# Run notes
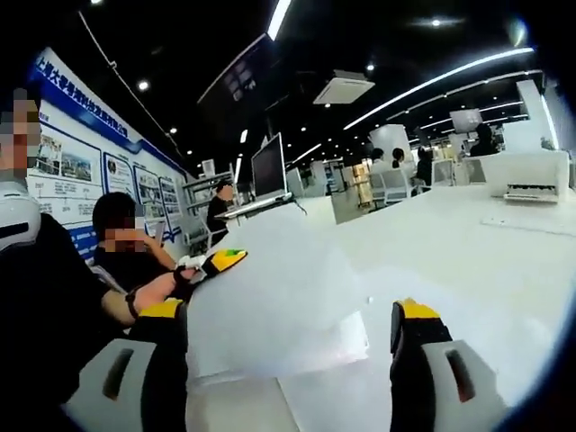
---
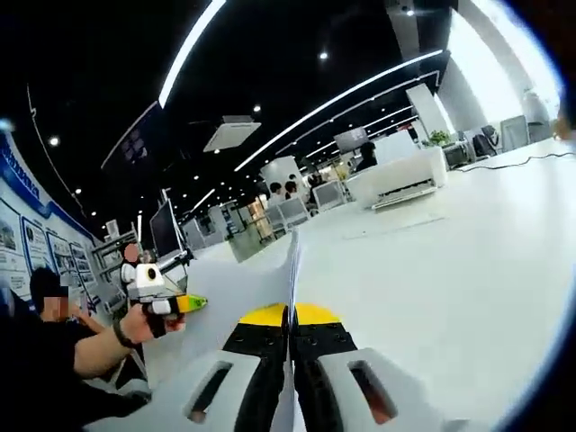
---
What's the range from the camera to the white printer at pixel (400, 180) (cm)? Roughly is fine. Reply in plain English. About 63 cm from the camera.
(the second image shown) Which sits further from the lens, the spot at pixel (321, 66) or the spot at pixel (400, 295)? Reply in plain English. My answer is the spot at pixel (321, 66).
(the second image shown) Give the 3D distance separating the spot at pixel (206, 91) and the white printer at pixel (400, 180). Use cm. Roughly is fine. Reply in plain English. Around 276 cm.
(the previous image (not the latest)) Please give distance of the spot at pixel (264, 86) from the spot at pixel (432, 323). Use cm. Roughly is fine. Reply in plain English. Close to 84 cm.
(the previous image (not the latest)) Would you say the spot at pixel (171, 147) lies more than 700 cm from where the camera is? No.
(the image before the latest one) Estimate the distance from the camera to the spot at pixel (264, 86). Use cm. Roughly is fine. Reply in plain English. Roughly 63 cm.
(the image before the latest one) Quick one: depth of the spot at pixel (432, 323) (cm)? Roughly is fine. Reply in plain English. Looks like 6 cm.
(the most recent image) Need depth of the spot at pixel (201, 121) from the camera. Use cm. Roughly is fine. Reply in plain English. Depth: 270 cm.
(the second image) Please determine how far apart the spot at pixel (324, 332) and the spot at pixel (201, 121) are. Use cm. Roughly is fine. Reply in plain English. Just about 348 cm.
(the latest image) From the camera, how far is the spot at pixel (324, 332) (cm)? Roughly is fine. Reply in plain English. Looks like 7 cm.
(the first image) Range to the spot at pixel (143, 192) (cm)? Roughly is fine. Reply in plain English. I'd estimate 211 cm.
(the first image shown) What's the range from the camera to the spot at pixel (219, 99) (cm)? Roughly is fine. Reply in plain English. About 78 cm from the camera.
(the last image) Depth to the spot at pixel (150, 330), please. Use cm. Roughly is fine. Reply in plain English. 23 cm.
